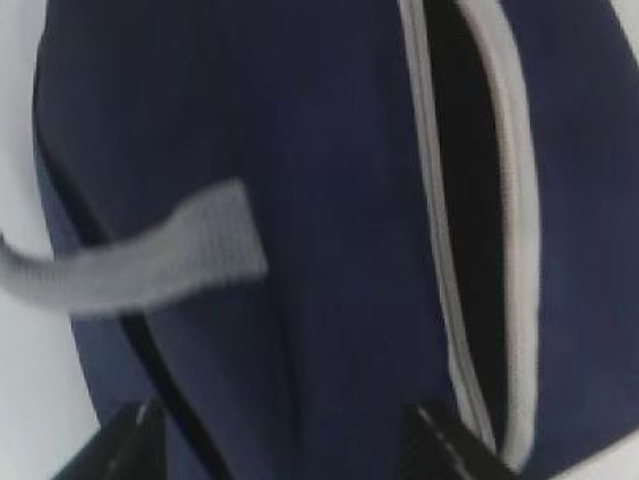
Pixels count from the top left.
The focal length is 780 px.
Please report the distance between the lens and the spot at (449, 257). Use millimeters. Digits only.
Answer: 190
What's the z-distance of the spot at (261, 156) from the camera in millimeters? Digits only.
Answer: 190
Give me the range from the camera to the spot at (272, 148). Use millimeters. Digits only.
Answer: 189
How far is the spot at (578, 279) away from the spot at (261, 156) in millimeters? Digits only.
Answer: 84
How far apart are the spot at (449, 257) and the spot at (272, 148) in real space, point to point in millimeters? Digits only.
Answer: 50
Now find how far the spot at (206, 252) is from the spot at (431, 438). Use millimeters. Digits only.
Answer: 105
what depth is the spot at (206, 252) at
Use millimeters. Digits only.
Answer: 196
